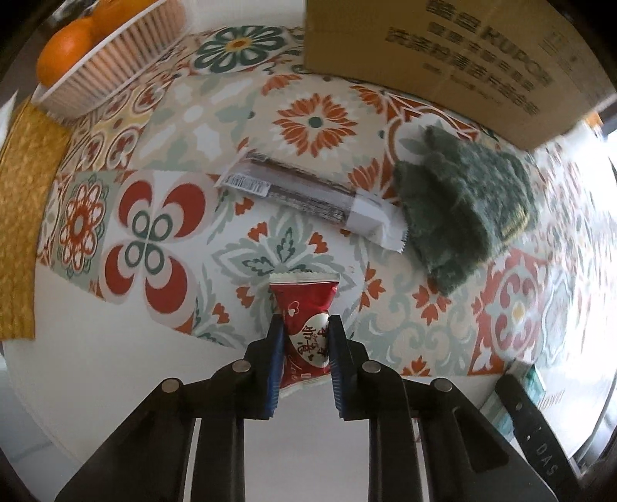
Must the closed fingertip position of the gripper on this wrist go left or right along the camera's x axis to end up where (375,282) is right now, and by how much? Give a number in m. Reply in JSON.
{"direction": "right", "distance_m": 0.040}

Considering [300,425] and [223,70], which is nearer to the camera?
[300,425]

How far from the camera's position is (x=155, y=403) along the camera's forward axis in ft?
0.170

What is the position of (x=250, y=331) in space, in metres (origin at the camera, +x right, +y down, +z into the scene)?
(-0.032, 0.039, 0.128)

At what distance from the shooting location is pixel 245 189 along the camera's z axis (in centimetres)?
12.0

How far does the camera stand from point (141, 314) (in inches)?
5.02

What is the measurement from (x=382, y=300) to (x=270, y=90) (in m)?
0.167

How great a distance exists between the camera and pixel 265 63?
0.146m

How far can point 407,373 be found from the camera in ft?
0.415

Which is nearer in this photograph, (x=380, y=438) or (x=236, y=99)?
(x=380, y=438)

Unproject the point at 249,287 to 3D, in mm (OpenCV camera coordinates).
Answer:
(-31, 14, 130)

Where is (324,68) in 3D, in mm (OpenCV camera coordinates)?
(14, -145, 133)

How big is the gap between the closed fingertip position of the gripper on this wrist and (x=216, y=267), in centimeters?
6.0

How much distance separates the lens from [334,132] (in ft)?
0.456

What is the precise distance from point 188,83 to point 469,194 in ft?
0.748

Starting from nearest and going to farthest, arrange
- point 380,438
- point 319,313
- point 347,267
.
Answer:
point 380,438 → point 319,313 → point 347,267

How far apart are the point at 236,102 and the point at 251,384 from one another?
177 millimetres

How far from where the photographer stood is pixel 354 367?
0.248 ft

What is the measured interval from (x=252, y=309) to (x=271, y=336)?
0.038 m

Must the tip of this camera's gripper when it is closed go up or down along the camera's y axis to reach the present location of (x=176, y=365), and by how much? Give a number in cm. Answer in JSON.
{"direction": "down", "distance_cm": 3.1}

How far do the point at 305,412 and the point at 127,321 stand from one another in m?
0.133

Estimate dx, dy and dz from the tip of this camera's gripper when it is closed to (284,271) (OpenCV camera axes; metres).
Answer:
(-0.012, -0.030, 0.000)

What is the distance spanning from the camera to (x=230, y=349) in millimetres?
127

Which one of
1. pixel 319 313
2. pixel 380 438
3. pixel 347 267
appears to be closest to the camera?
pixel 380 438

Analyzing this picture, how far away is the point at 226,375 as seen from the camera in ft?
0.225

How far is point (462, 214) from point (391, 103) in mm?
105
